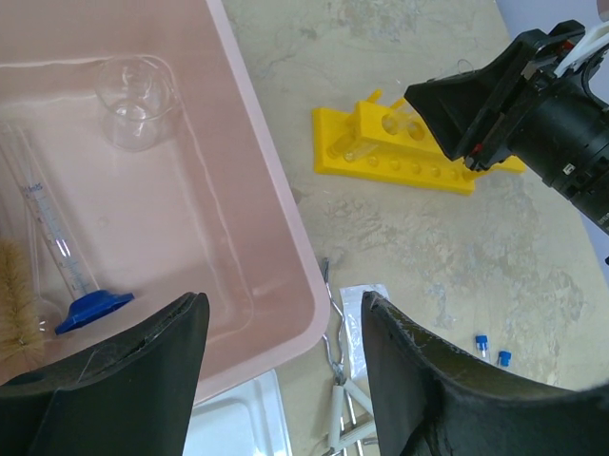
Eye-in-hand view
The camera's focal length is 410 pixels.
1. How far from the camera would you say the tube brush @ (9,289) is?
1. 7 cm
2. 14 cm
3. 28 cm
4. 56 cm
3
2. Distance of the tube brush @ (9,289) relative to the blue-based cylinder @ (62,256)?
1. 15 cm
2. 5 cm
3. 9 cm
2
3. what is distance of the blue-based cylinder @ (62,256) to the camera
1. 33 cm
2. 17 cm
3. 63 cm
1
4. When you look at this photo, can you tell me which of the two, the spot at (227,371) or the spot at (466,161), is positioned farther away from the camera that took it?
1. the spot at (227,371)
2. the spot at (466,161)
2
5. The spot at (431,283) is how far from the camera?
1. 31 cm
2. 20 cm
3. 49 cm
3
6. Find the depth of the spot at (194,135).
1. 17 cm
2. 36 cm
2
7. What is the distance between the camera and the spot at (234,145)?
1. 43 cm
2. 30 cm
2
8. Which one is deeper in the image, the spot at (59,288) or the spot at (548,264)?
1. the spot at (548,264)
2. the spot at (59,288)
1
